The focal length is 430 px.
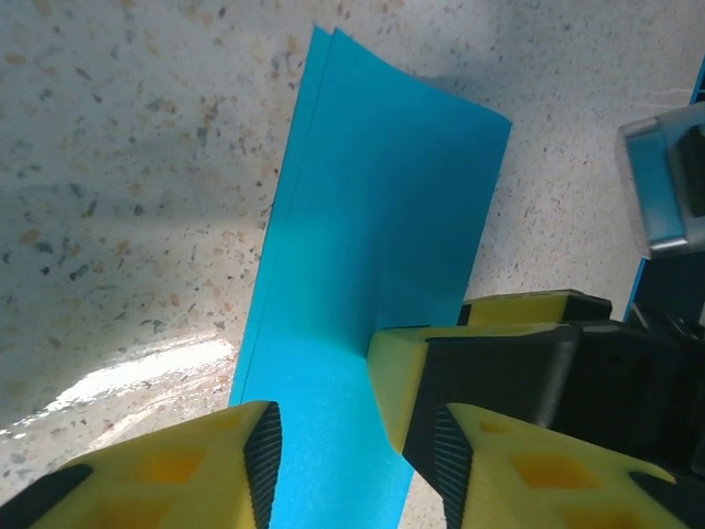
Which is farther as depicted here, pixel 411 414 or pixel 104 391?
pixel 411 414

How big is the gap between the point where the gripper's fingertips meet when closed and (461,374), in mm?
36

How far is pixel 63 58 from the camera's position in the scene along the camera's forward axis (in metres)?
0.078

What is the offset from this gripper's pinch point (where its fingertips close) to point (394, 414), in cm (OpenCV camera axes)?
(1.1, 1.1, 3.6)

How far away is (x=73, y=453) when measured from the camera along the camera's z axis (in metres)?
0.098

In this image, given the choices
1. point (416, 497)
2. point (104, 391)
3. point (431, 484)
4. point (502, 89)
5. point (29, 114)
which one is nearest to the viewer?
point (29, 114)

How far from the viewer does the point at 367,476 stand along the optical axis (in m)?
0.187

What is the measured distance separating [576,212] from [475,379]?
24.4 cm

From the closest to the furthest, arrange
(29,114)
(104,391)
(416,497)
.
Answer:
(29,114) < (104,391) < (416,497)

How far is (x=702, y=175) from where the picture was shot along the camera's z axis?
0.386 ft

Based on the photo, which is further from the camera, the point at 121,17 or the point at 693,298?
the point at 693,298

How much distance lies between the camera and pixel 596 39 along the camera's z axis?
0.251 metres

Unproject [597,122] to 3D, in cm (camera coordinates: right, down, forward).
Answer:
(16.7, -9.6, 29.0)

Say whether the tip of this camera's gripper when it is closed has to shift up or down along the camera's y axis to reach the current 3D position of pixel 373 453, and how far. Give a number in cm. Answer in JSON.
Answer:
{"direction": "down", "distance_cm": 4.8}

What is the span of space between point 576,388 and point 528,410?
14 millimetres

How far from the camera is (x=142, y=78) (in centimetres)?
8.8

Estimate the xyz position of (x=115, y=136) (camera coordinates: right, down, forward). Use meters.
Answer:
(-0.049, -0.026, 0.087)

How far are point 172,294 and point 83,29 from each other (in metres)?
0.058

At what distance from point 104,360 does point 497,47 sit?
0.181 metres

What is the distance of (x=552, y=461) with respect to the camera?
0.225ft

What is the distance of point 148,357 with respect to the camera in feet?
0.344

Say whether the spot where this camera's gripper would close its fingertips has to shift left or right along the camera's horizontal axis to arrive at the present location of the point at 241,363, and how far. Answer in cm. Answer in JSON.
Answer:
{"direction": "left", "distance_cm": 3.4}

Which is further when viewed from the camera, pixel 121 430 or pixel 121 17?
pixel 121 430

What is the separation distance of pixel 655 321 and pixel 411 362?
7.6cm

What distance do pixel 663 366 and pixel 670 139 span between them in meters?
0.066

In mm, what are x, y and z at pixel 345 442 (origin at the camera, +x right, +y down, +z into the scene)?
(-3, 72, 172)

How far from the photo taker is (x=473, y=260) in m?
0.185
